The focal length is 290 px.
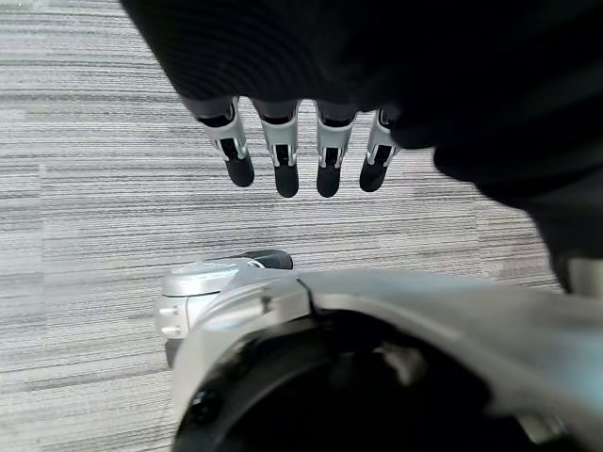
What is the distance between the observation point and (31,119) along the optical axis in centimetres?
48.6

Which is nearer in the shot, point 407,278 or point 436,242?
point 407,278

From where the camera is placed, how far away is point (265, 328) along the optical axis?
0.465ft

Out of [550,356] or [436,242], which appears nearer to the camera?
[550,356]

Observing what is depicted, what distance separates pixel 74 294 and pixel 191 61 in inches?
22.10

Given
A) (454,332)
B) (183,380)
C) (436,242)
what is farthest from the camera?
(436,242)

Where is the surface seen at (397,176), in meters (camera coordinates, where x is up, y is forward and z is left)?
(0.147, 0.650, -0.196)

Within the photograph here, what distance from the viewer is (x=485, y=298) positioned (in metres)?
0.118

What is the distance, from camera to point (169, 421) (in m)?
0.501

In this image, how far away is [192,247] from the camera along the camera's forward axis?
53.5 centimetres

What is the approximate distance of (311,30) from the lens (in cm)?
5.7

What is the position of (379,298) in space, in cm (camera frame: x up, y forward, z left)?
(-2.5, 13.0, -3.1)

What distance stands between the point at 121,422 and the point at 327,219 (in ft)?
1.645

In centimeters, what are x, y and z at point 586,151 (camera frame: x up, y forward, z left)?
(2.0, 6.4, -6.0)

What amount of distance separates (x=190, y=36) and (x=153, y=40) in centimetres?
1.0

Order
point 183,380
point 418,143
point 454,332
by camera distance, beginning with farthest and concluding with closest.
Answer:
1. point 183,380
2. point 454,332
3. point 418,143

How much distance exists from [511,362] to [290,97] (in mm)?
99

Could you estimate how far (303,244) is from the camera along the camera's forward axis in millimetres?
587

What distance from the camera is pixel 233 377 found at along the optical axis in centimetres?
12.4

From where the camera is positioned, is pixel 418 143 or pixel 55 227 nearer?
pixel 418 143

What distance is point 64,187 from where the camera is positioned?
49.2 centimetres

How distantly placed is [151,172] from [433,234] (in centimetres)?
58.5

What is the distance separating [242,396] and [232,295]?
0.110 meters
